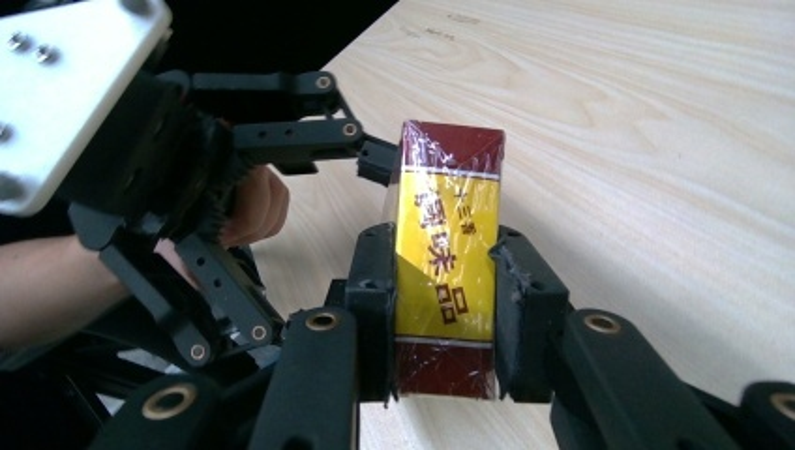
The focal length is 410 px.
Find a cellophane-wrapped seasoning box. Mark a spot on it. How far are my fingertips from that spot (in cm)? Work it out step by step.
Where the fingertips would meet: pixel (429, 248), depth ≈ 11.2 cm
Cellophane-wrapped seasoning box: pixel (450, 158), depth ≈ 9.4 cm
Ahead = object depth - fingertip depth = 9.4 - 11.2 = -1.8 cm
Right of the fingertips ≈ 0.4 cm
Down from the fingertips ≈ -2.2 cm
Straight-line distance = √(ahead² + right² + down²) = √((-1.8)² + 0.4² + (-2.2)²) = 2.9 cm
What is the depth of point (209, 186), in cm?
15.6
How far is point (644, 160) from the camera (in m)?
0.212
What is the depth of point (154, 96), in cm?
13.7
